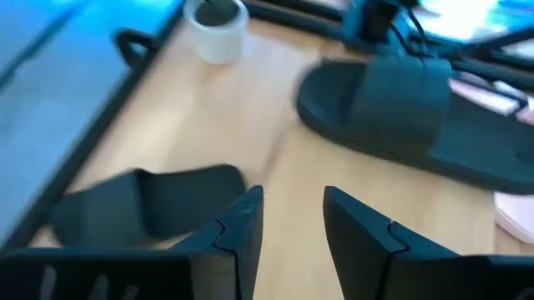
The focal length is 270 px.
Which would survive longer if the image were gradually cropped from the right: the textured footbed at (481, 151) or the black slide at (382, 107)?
the black slide
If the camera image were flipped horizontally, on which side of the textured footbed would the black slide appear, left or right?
right
